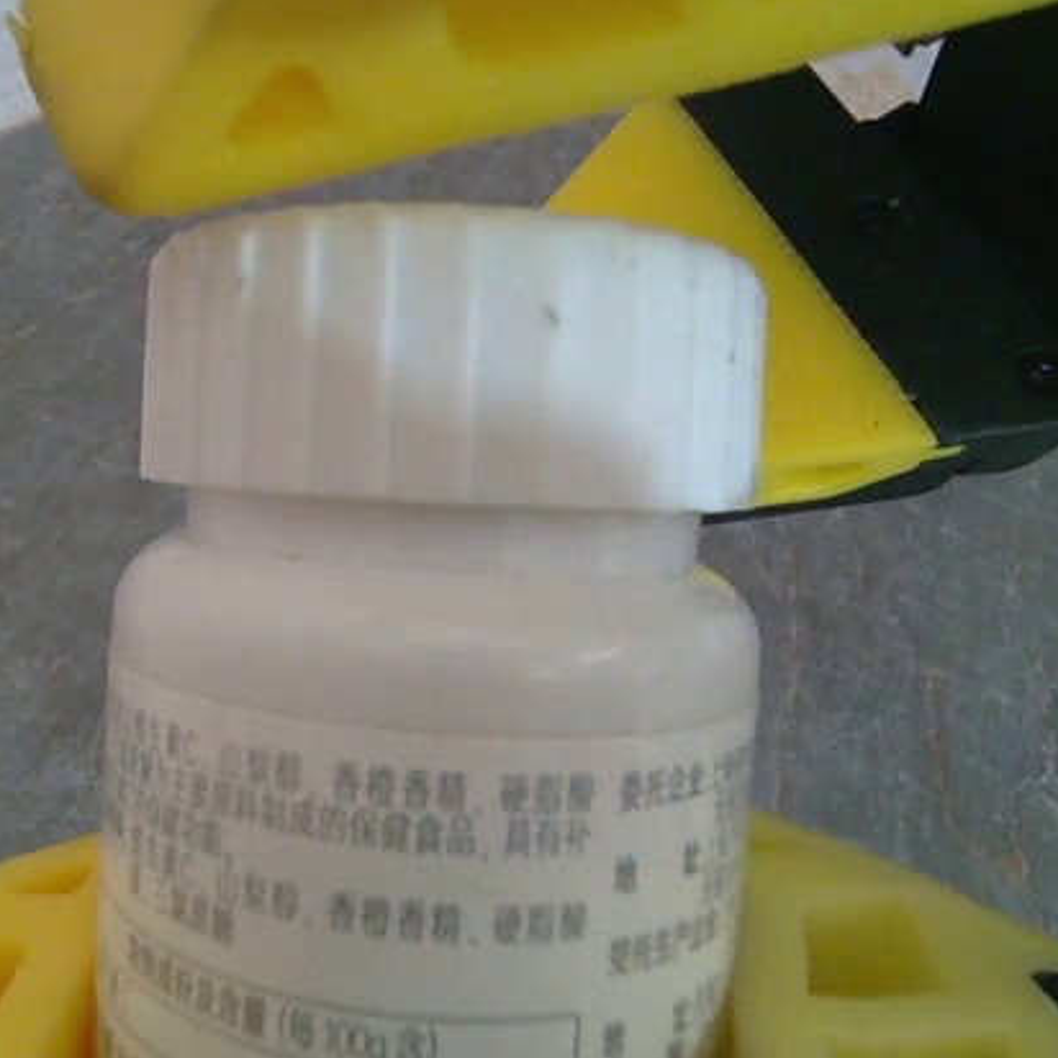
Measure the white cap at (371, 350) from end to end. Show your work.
Physical span ≈ 4.2 cm
Edge pixels: (149, 340), (762, 370)
Span in pixels = √((762 - 149)² + (370 - 340)²) = 614 px
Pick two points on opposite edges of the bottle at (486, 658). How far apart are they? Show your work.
Physical span ≈ 4.3 cm
Edge pixels: (112, 647), (757, 666)
Span in pixels = √((757 - 112)² + (666 - 647)²) = 645 px
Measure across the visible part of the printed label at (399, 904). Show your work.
Physical span ≈ 4.2 cm
Edge pixels: (103, 883), (736, 929)
Span in pixels = √((736 - 103)² + (929 - 883)²) = 635 px
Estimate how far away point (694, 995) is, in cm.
6.3
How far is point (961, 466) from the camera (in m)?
0.118
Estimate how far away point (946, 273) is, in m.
0.117
